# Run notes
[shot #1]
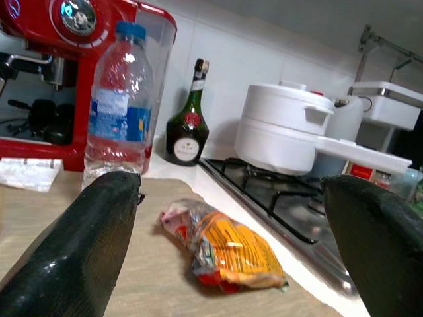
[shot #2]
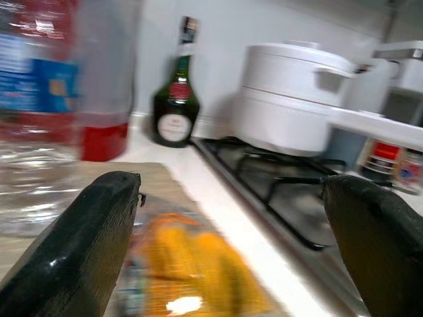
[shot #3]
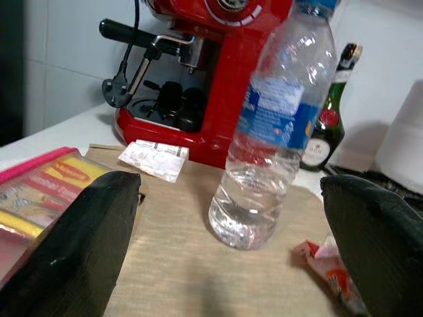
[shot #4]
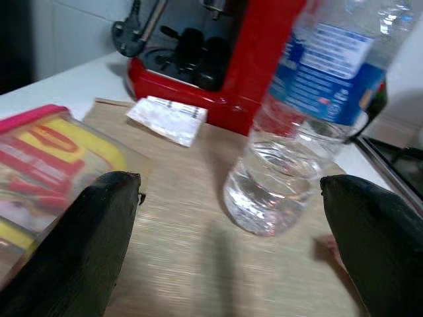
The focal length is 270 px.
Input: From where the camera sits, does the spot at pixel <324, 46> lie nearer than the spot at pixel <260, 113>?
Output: yep
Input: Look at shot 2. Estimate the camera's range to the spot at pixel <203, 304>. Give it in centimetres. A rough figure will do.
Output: 14 centimeters
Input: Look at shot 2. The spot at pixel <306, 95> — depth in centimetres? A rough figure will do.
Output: 43 centimeters
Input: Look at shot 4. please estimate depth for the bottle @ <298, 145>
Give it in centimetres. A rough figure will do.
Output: 17 centimeters
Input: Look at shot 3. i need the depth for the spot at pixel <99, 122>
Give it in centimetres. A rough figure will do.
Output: 47 centimeters
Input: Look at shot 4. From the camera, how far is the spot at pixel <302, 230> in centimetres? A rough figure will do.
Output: 23 centimeters
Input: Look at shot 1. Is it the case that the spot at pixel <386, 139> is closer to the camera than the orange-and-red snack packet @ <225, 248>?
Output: nope
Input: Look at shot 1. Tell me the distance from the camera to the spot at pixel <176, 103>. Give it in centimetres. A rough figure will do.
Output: 70 centimeters
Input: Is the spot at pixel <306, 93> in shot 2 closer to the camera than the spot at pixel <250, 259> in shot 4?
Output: nope
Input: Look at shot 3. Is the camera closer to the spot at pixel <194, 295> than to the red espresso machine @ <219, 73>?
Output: yep
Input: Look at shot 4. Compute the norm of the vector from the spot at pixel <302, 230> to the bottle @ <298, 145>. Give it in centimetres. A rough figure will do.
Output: 10 centimeters
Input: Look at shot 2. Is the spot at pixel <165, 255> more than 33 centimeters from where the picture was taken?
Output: nope
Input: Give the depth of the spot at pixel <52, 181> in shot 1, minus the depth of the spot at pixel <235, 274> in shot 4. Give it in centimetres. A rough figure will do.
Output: 20 centimeters
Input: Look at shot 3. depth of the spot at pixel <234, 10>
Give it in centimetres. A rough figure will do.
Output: 33 centimeters
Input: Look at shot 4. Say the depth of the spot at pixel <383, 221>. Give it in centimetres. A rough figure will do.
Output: 7 centimeters
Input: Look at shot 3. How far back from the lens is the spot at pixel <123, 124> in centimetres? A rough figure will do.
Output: 39 centimeters
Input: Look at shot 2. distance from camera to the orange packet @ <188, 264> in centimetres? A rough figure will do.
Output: 15 centimeters
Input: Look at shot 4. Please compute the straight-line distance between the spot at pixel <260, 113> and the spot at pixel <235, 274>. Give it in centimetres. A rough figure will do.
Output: 11 centimeters
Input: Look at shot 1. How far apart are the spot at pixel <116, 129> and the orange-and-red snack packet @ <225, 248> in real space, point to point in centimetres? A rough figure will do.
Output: 15 centimeters
